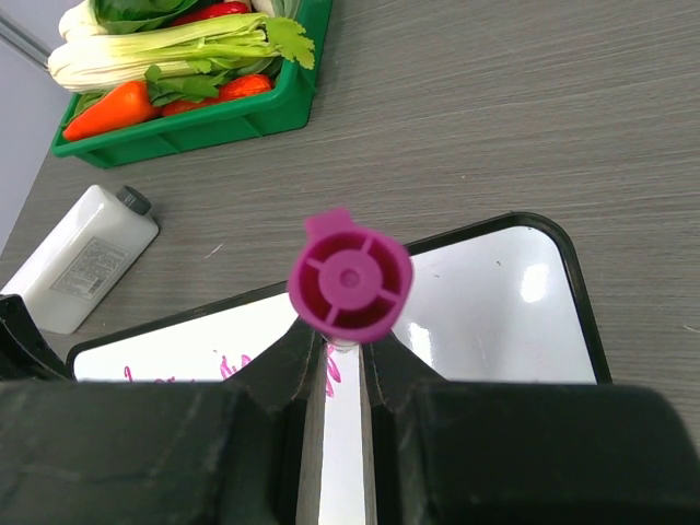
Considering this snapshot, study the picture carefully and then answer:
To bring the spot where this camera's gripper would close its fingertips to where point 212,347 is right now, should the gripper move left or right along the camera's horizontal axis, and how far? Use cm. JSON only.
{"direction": "left", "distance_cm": 7.1}

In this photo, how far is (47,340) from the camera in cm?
50.2

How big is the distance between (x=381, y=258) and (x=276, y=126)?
1.357ft

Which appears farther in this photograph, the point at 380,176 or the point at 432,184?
the point at 380,176

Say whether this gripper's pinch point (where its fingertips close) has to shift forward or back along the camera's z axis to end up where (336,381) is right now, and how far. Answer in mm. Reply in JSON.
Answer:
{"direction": "forward", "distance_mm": 56}

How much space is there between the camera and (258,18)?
42.6cm

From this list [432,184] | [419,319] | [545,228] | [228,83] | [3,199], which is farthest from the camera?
[3,199]

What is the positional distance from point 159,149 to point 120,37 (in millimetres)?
125

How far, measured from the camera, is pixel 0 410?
1.33 inches

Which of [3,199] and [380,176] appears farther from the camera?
[3,199]

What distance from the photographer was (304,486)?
0.07 metres

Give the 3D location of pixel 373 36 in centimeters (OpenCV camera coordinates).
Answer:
(2.3, -23.9, 45.1)

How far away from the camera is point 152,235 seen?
0.48 m

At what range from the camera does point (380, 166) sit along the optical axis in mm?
385

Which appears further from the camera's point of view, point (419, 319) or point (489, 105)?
point (489, 105)

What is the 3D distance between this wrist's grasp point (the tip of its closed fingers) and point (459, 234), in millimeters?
60

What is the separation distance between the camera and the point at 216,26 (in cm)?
44.1

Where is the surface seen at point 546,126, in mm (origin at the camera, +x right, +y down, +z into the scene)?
(151, -105, 330)

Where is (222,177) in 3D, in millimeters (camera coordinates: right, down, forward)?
(-143, -93, 473)

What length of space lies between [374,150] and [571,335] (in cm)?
27.0

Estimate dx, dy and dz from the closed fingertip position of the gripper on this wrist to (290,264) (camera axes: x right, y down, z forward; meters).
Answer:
(-0.053, -0.016, 0.240)

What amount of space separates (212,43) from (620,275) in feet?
1.42

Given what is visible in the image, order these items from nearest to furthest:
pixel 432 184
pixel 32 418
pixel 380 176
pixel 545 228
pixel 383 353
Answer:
pixel 32 418 → pixel 383 353 → pixel 545 228 → pixel 432 184 → pixel 380 176

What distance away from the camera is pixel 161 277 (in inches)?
18.03

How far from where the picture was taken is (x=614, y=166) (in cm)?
29.8

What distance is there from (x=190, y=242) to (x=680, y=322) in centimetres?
42.5

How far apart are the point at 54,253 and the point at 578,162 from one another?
0.48 m
